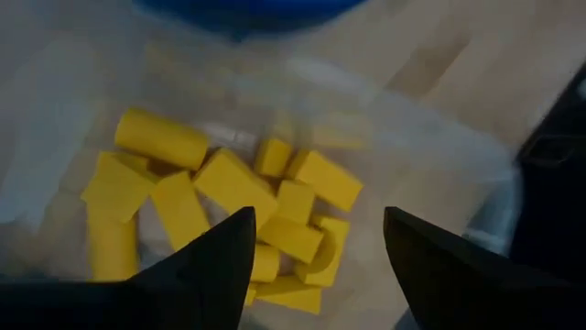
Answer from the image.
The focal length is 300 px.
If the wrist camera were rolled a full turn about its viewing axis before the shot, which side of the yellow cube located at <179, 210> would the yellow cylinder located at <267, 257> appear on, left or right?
Right.
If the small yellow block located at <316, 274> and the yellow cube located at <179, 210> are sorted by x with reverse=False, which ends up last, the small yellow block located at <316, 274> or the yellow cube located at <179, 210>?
The small yellow block.
